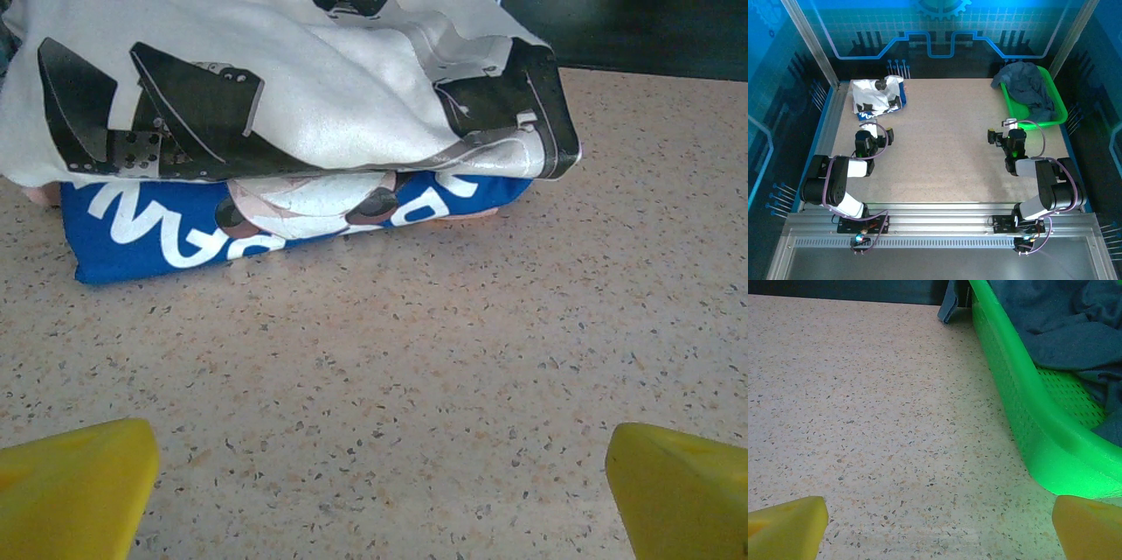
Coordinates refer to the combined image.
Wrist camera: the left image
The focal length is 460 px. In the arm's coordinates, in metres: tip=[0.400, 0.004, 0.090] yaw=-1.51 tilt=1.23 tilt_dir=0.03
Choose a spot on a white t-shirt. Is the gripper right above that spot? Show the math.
White t-shirt: pixel (293, 105)
Going straight down, the gripper lands at: (358, 543)
Offset right in the image ≈ -0.034 m
Offset up in the image ≈ 0.122 m
Image right, in the arm's axes = (cos(yaw), sin(yaw)) = (cos(-1.51), sin(-1.51)) = (0.061, -0.998)
Image up, in the arm's axes = (-sin(yaw), cos(yaw)) = (0.998, 0.061)
Move = offset right * image right + offset up * image up = -0.034 * (0.061, -0.998) + 0.122 * (0.998, 0.061) = (0.120, 0.041) m
New position = tip + move = (0.400, 0.004) + (0.120, 0.041) = (0.520, 0.045) m
Distance to move = sqrt(0.120^2 + 0.041^2) = 0.127 m
Lined up (within 0.02 m)? 0.127 >= 0.02, so no
